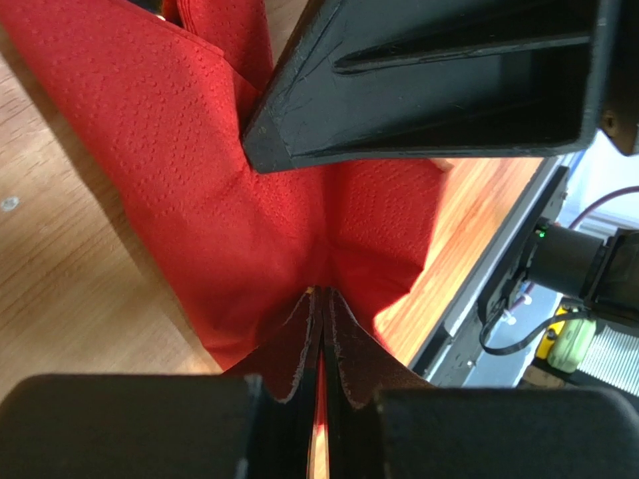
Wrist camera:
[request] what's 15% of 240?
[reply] 36
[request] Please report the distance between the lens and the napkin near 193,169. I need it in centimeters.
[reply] 10.0 cm
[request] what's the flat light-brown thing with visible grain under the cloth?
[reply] a wooden tabletop
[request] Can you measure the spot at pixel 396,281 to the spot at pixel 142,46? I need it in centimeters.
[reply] 9.5 cm
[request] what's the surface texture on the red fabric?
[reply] small dimples or perforations
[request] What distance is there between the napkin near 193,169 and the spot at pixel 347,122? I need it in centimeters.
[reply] 3.8 cm
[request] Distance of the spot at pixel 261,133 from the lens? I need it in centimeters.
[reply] 10.6 cm
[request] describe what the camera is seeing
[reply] A wrist or gripper camera looks down at a crumpled red cloth on a wooden table, with black gripper fingers at the bottom, another black gripper-like part at the top, and cables and equipment off to the right.
